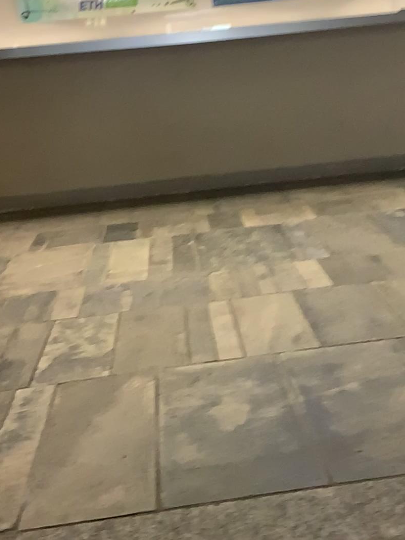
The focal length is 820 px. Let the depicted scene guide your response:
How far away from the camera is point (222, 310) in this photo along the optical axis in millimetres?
2287

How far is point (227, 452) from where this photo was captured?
1.50 meters

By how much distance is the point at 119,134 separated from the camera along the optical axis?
13.1 ft

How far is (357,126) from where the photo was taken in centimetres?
406

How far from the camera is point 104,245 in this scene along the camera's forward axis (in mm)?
3163

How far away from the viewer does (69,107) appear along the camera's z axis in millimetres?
3951

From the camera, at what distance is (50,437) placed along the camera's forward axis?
164 centimetres

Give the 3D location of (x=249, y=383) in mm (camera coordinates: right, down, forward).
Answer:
(103, 242, 1795)

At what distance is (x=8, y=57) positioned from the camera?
381 centimetres

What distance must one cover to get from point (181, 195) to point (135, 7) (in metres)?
0.94

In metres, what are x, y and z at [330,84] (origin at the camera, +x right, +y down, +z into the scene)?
(0.64, -0.93, 4.01)

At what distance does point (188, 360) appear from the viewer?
77.4 inches

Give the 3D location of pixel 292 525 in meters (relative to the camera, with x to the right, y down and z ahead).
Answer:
(0.14, 0.38, 1.27)

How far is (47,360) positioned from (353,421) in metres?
0.82
